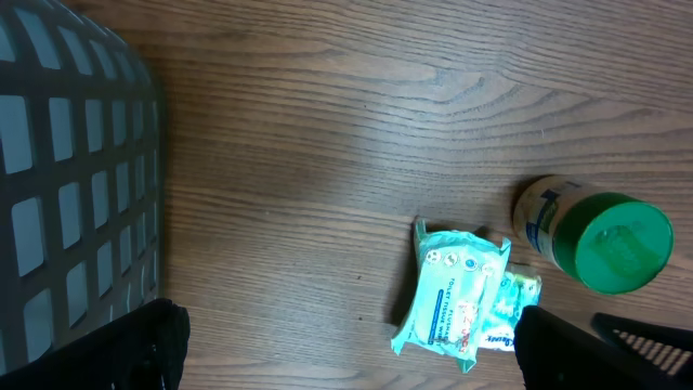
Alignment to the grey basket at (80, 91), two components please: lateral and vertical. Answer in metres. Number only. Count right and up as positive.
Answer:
-0.110, 0.048
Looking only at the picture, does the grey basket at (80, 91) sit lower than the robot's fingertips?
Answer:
no
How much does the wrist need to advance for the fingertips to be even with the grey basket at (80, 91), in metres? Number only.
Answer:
0.077
